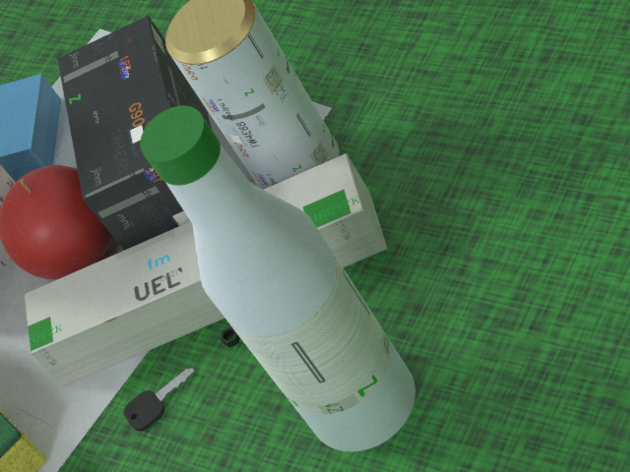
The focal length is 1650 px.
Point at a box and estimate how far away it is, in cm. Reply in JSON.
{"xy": [167, 284], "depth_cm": 91.4}
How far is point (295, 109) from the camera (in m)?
0.920
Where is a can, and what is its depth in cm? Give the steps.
Pixel: (249, 88)
Edge pixels: (209, 111), (288, 63)
Apparent size = sqrt((288 - 209)^2 + (111 - 63)^2) = 92 px
Real size ≈ 5.1 cm
Depth = focal length * real size / apparent size = 1650 * 5.1 / 92 = 91.5 cm
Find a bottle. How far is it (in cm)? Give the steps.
Pixel: (283, 290)
Edge pixels: (221, 311), (325, 242)
Apparent size = sqrt((325 - 221)^2 + (311 - 242)^2) = 125 px
Real size ≈ 5.8 cm
Depth = focal length * real size / apparent size = 1650 * 5.8 / 125 = 76.6 cm
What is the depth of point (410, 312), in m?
0.890
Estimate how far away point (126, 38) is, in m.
0.986
